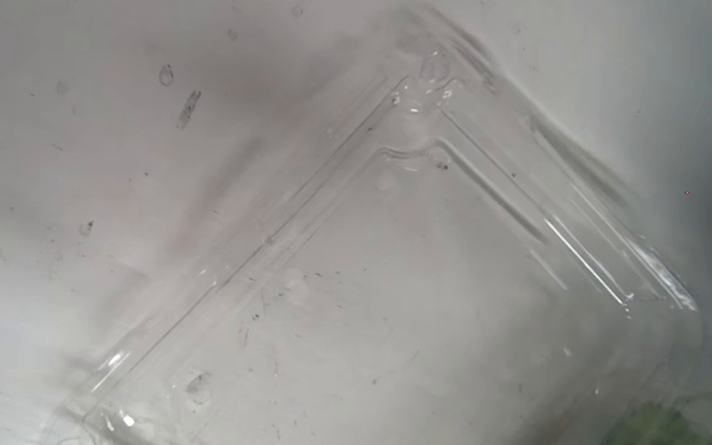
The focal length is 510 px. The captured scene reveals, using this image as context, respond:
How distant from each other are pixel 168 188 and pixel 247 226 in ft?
0.088

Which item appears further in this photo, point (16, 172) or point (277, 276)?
point (277, 276)

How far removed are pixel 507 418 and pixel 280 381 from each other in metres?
0.094

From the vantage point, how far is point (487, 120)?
191 mm

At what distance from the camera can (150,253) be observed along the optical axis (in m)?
0.148

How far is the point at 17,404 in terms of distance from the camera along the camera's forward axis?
0.136 metres

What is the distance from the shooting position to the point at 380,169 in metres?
0.177

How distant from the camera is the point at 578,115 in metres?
0.207

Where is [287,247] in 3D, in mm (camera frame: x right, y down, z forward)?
(-23, 8, 166)

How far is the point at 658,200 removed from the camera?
226 millimetres

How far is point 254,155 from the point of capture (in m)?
0.159

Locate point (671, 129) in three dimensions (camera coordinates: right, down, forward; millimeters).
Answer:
(121, -33, 225)

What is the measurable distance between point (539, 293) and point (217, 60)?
0.142 meters

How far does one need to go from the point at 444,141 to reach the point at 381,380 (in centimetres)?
8.1

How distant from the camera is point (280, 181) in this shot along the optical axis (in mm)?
163

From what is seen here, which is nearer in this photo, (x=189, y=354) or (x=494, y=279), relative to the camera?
(x=189, y=354)

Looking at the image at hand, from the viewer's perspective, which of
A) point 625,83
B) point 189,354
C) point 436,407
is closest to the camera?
point 189,354

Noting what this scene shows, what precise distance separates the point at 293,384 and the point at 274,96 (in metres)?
0.088

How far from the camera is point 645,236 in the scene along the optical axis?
0.740 ft

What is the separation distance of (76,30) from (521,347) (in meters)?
0.183

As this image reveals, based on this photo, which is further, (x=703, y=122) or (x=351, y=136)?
(x=703, y=122)

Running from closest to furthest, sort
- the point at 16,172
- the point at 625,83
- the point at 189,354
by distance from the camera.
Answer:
the point at 16,172, the point at 189,354, the point at 625,83

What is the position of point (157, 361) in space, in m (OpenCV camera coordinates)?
(-0.063, 0.041, 0.151)
